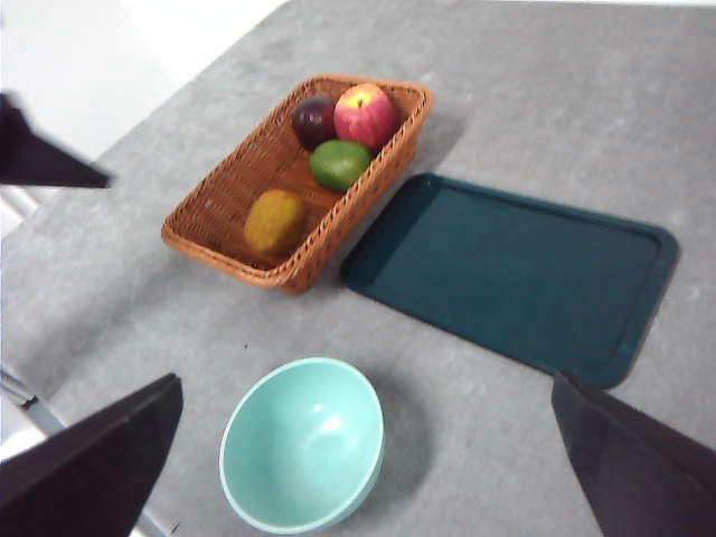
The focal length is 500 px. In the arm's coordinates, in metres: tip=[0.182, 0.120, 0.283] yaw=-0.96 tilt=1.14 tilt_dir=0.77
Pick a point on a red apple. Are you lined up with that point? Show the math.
Red apple: at (367, 114)
Going straight down, the gripper lands: below the picture
Error right in the picture ≈ -0.055 m
Error up in the picture ≈ 0.415 m
Picture right, in the arm's axes = (cos(yaw), sin(yaw)) = (cos(-0.96), sin(-0.96)) = (0.574, -0.819)
Picture up, in the arm's axes = (-sin(yaw), cos(yaw)) = (0.819, 0.574)
Move = error right · picture right + error up · picture up = -0.055 · (0.574, -0.819) + 0.415 · (0.819, 0.574) = (0.308, 0.283) m
Target = tip + move = (0.182, 0.120) + (0.308, 0.283) = (0.490, 0.403) m
Distance to move = √(0.308² + 0.283²) = 0.418 m
Lined up (within 0.02 m)? 0.418 ≥ 0.02, so no
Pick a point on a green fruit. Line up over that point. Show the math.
Green fruit: at (339, 162)
Going straight down, the gripper lands: below the picture
Error right in the picture ≈ -0.091 m
Error up in the picture ≈ 0.371 m
Picture right, in the arm's axes = (cos(yaw), sin(yaw)) = (cos(-0.96), sin(-0.96)) = (0.574, -0.819)
Picture up, in the arm's axes = (-sin(yaw), cos(yaw)) = (0.819, 0.574)
Move = error right · picture right + error up · picture up = -0.091 · (0.574, -0.819) + 0.371 · (0.819, 0.574) = (0.252, 0.287) m
Target = tip + move = (0.182, 0.120) + (0.252, 0.287) = (0.434, 0.407) m
Distance to move = √(0.252² + 0.287²) = 0.382 m
Lined up already (within 0.02 m)? 0.382 ≥ 0.02, so no
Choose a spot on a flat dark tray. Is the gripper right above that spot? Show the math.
Flat dark tray: at (516, 274)
Going straight down, the gripper lands: below the picture
Error right in the picture ≈ 0.056 m
Error up in the picture ≈ 0.235 m
Picture right, in the arm's axes = (cos(yaw), sin(yaw)) = (cos(-0.96), sin(-0.96)) = (0.574, -0.819)
Picture up, in the arm's axes = (-sin(yaw), cos(yaw)) = (0.819, 0.574)
Move = error right · picture right + error up · picture up = 0.056 · (0.574, -0.819) + 0.235 · (0.819, 0.574) = (0.225, 0.089) m
Target = tip + move = (0.182, 0.120) + (0.225, 0.089) = (0.407, 0.209) m
Distance to move = √(0.225² + 0.089²) = 0.242 m
Lined up (within 0.02 m)? 0.242 ≥ 0.02, so no
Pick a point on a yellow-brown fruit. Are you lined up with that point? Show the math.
Yellow-brown fruit: at (275, 219)
Going straight down, the gripper lands: below the picture
Error right in the picture ≈ -0.160 m
Error up in the picture ≈ 0.319 m
Picture right, in the arm's axes = (cos(yaw), sin(yaw)) = (cos(-0.96), sin(-0.96)) = (0.574, -0.819)
Picture up, in the arm's axes = (-sin(yaw), cos(yaw)) = (0.819, 0.574)
Move = error right · picture right + error up · picture up = -0.160 · (0.574, -0.819) + 0.319 · (0.819, 0.574) = (0.169, 0.314) m
Target = tip + move = (0.182, 0.120) + (0.169, 0.314) = (0.351, 0.434) m
Distance to move = √(0.169² + 0.314²) = 0.357 m
Lined up (within 0.02 m)? 0.357 ≥ 0.02, so no
